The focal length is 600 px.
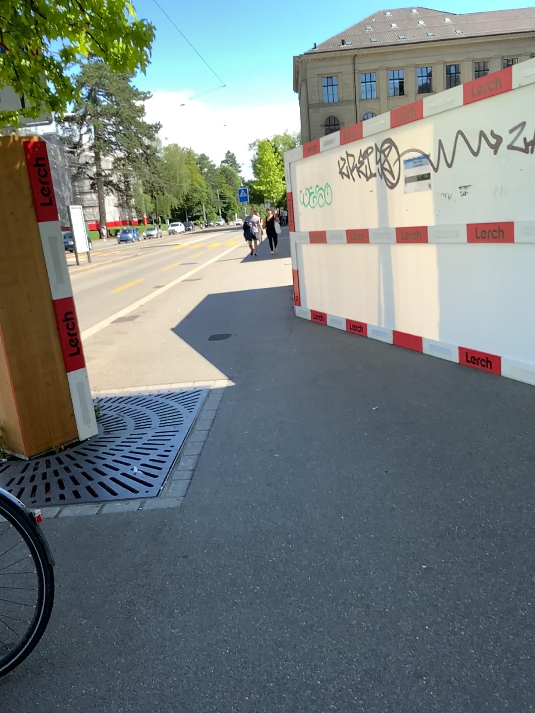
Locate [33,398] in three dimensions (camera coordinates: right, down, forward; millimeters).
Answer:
(-1554, 290, 3941)

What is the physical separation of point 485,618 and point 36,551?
1478 millimetres

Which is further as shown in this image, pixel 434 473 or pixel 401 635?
pixel 434 473

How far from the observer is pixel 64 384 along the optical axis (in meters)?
4.11

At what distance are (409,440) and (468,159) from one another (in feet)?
7.44

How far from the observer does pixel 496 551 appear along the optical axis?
7.60 feet

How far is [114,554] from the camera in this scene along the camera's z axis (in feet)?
8.55

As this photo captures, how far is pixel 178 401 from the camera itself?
481 cm

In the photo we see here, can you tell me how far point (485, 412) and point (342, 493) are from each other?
1.36 metres

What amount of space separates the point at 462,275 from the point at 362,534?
112 inches

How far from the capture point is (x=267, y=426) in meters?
3.94

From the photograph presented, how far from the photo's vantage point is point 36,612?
2.07 m

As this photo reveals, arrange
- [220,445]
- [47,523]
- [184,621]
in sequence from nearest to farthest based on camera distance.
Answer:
1. [184,621]
2. [47,523]
3. [220,445]

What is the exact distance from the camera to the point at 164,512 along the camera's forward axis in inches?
115

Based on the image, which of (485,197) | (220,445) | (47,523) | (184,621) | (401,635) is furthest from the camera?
(485,197)

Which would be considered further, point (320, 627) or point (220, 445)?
point (220, 445)

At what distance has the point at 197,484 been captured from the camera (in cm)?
319

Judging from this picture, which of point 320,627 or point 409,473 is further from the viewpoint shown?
point 409,473

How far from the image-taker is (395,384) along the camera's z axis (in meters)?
4.50

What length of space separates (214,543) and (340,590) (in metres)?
0.65

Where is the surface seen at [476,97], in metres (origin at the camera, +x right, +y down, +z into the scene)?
(1.48, -1.82, 4.23)

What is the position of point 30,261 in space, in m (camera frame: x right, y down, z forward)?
(-1.51, -0.59, 3.78)

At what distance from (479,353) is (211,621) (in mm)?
3277
